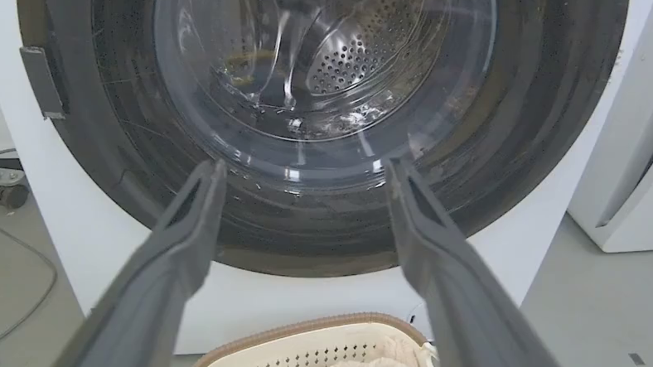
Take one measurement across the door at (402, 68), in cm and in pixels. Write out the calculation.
Physical size: about 47.7 cm
Edges: (43, 68), (611, 68)
Size in the image = 611 - 43 = 568 px
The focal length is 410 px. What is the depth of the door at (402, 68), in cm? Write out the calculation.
Depth = focal length * physical size / size in the image = 410 * 47.7 / 568 = 34.4 cm
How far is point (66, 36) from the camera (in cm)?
32.0
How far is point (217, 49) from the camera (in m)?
0.392
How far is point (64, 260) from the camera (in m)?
0.480
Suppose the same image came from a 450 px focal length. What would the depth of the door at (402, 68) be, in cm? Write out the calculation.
Depth = focal length * physical size / size in the image = 450 * 47.7 / 568 = 37.8 cm
